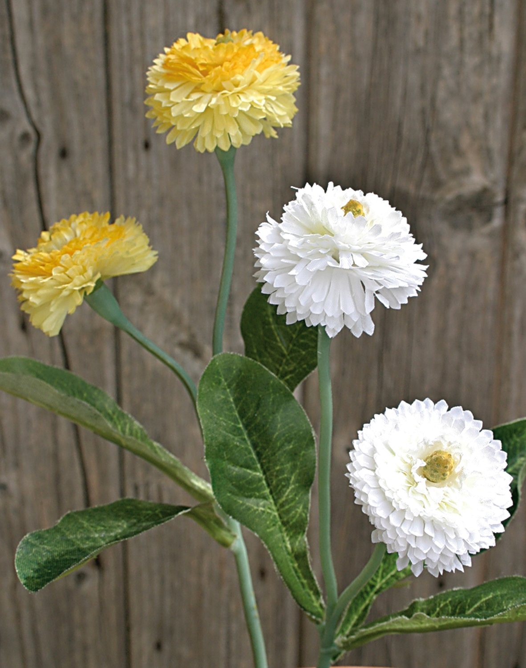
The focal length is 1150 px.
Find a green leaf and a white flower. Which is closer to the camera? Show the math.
Green leaf: pixel (261, 463), depth ≈ 39.2 cm
White flower: pixel (431, 484), depth ≈ 33.1 cm
Compare the depths: 33.1 < 39.2
Closer: white flower
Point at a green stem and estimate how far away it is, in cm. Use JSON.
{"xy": [325, 467], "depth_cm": 36.6}
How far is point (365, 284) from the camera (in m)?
0.331
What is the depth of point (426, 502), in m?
0.326
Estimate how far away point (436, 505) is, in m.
0.325
